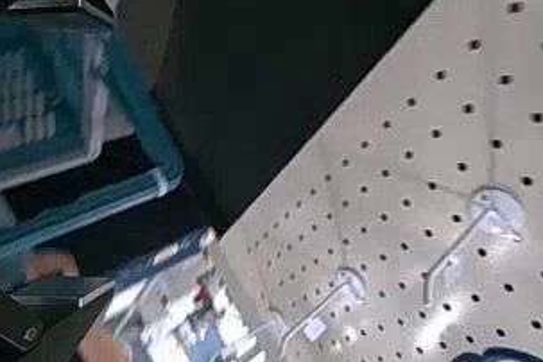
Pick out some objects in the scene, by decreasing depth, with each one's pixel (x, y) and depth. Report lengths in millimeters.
- white pegboard hook: [350, 284], 382 mm
- white pegboard hook: [495, 212], 256 mm

